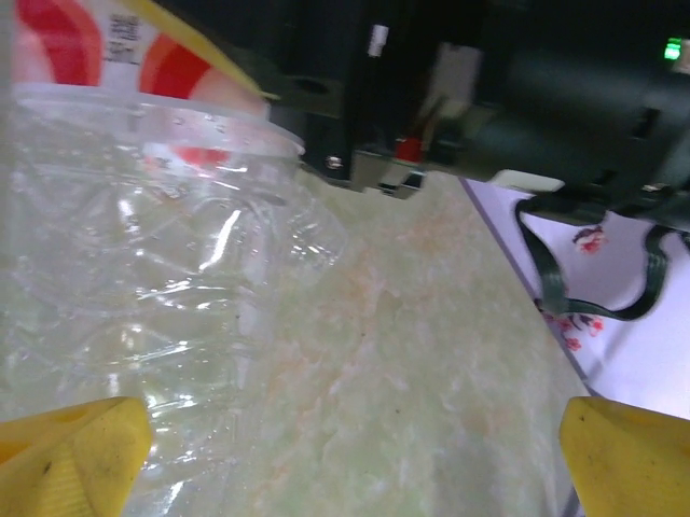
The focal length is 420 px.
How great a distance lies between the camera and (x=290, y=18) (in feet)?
0.208

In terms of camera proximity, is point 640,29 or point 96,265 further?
point 96,265

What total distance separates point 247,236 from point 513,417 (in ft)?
1.149

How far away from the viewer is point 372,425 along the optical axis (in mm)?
342

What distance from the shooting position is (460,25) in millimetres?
76

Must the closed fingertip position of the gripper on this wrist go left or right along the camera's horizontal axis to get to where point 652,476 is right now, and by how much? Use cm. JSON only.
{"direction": "right", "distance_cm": 4.6}

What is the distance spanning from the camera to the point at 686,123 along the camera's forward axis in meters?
0.086

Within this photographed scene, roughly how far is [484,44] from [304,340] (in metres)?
0.294

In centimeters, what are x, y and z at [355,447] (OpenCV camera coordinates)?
(0.8, 14.5, 32.3)

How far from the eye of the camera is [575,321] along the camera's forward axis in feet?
2.094

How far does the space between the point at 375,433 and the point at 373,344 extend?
77 millimetres

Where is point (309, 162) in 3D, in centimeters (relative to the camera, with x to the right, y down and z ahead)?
(-1.2, -3.2, 14.0)

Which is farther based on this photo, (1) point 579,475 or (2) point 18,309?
(2) point 18,309

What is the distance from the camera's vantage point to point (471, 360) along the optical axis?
463 mm

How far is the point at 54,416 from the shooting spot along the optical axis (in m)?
0.079

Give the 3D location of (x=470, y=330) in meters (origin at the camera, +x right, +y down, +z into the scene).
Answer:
(0.144, 0.083, 0.487)

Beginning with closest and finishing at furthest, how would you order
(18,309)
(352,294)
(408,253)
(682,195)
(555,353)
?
(682,195), (18,309), (352,294), (408,253), (555,353)

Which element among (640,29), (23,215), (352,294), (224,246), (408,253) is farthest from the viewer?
(408,253)

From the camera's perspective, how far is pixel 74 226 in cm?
26.5

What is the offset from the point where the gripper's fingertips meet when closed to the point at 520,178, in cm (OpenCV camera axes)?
(4.1, -4.9, 0.6)

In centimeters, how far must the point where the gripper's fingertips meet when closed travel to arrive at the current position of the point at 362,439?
26.1

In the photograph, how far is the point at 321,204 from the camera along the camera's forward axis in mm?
425

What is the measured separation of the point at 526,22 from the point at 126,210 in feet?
0.909

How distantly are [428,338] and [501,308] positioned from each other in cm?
16.8

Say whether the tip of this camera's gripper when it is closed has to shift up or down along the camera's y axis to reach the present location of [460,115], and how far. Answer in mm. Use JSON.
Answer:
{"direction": "up", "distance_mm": 55}

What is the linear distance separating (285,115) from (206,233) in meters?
0.194

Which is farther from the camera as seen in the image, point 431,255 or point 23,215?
point 431,255
